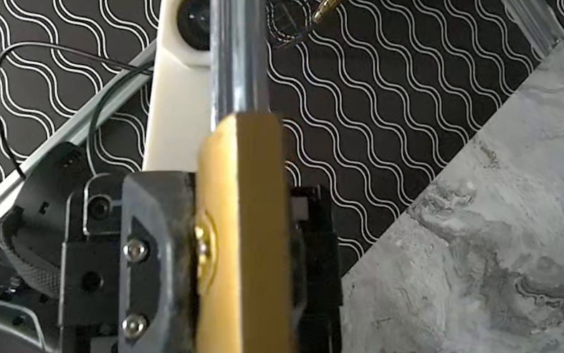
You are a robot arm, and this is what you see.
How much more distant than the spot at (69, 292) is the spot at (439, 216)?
That's about 461 millimetres.
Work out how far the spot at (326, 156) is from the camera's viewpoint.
Estimated at 731 millimetres.
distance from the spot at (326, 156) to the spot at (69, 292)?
About 584 millimetres, straight-line.
